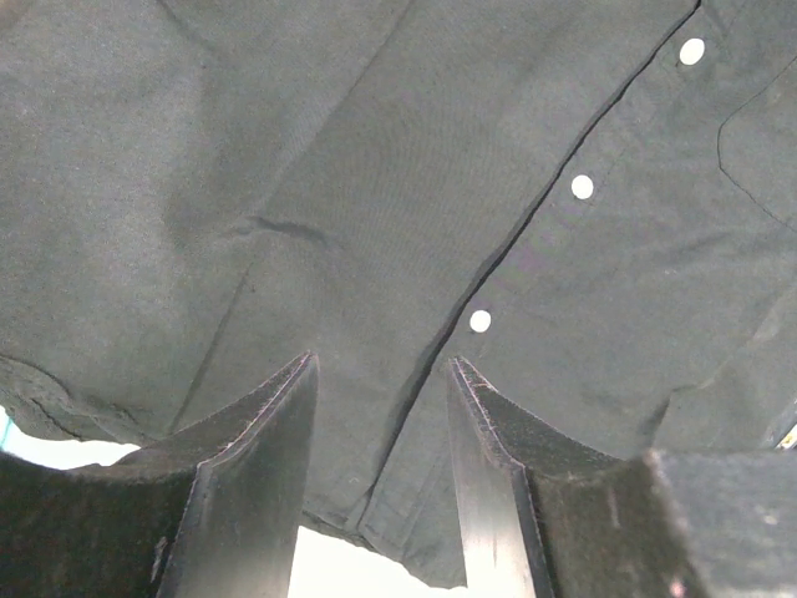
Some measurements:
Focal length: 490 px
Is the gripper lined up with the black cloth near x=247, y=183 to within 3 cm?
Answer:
No.
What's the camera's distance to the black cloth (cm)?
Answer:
21.2
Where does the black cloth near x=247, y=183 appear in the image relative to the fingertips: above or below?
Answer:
Above.
